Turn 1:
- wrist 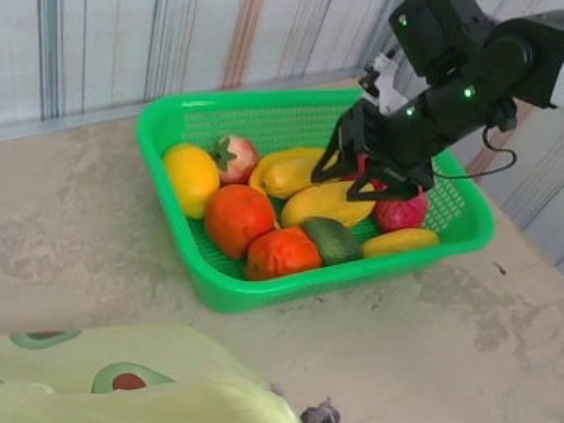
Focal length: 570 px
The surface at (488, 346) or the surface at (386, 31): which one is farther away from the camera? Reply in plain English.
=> The surface at (386, 31) is the more distant one.
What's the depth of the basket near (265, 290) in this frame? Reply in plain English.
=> Somewhere near 50.1 cm.
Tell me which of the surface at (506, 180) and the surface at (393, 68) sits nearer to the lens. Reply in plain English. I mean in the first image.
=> The surface at (393, 68), it seems.
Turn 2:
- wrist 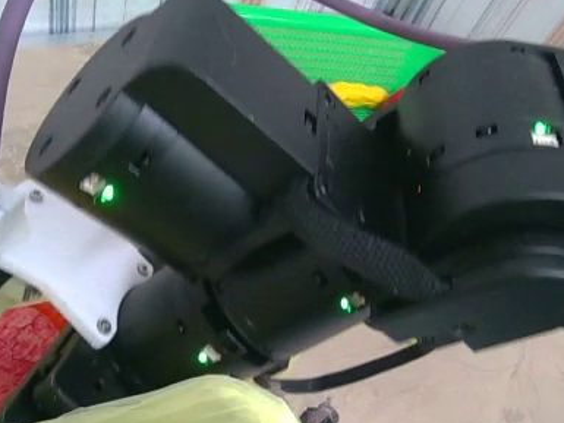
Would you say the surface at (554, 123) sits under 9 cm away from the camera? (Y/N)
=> N.
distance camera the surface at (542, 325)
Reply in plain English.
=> Close to 15.6 cm.
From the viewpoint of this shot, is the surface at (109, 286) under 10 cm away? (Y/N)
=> N.
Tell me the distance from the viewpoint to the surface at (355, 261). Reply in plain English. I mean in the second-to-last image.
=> Close to 61.8 cm.
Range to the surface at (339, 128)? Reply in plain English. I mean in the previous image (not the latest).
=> Maybe 57.1 cm.
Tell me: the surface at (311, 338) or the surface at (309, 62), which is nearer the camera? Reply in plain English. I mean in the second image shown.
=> Closer: the surface at (311, 338)
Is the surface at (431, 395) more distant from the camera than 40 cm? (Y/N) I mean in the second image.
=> Y.
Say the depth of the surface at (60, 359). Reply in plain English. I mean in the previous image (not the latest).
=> 39.4 cm from the camera.
